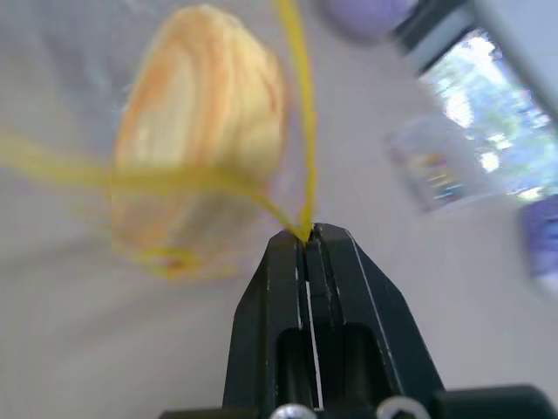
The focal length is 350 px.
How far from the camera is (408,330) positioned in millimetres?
61

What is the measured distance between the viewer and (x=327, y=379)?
0.064 m

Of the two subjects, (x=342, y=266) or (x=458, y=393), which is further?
(x=342, y=266)

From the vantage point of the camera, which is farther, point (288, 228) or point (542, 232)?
point (542, 232)

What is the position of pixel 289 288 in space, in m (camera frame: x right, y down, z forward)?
(0.003, 0.016, 0.069)

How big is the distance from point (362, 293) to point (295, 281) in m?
0.013

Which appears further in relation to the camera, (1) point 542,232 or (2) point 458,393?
(1) point 542,232

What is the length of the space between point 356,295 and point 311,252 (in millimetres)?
17

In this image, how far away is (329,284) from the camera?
7.1cm

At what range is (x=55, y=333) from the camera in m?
0.149

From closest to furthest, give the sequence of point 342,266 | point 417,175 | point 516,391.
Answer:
point 516,391
point 342,266
point 417,175

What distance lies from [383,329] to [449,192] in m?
0.355

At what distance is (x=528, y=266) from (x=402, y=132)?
8.08 inches

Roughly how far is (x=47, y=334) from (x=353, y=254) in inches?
5.61

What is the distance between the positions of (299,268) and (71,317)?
0.131m

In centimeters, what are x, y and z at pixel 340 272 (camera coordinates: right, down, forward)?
(1.3, 1.3, 7.0)

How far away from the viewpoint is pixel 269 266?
0.075 meters

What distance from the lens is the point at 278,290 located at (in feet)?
0.224

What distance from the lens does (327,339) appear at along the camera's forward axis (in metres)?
0.065

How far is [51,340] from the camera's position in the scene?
5.78 inches

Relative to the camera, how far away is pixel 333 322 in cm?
6.4

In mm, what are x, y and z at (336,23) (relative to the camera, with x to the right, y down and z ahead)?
(71, -219, 406)

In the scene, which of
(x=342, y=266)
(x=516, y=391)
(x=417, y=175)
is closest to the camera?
(x=516, y=391)
